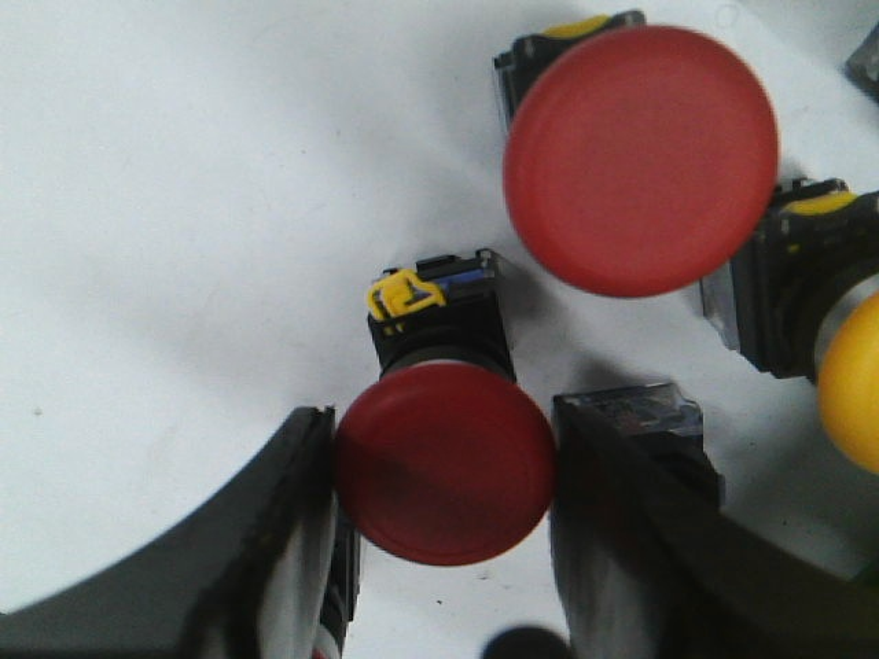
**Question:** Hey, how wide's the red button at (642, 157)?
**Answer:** 3.8 cm

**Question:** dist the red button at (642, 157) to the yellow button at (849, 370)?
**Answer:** 4.9 cm

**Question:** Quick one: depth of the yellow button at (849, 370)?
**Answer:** 10.6 cm

